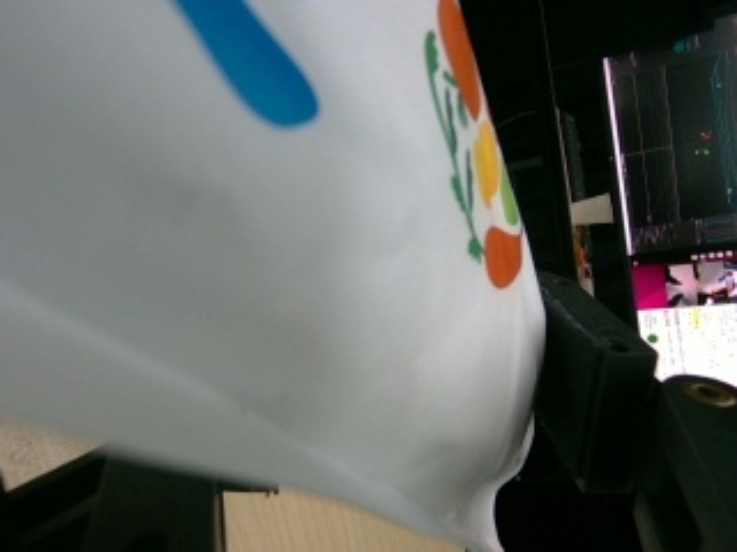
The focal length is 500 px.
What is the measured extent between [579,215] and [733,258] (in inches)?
22.69

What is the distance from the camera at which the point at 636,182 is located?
1.64 meters

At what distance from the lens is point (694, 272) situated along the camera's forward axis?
163.0cm

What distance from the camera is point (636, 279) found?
169.6 centimetres

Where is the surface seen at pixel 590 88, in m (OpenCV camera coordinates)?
(0.696, -0.589, 1.564)

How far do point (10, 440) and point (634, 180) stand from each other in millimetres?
1828

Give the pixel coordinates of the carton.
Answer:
[164, 231]

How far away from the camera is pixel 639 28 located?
1.28m

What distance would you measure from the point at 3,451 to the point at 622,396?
16.4 centimetres

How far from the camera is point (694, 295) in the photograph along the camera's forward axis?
1641 mm

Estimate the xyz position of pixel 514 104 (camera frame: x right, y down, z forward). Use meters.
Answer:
(0.477, -0.560, 1.631)

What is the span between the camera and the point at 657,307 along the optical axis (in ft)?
5.54

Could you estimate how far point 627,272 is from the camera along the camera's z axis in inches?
66.53

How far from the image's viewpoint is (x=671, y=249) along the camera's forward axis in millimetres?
1648
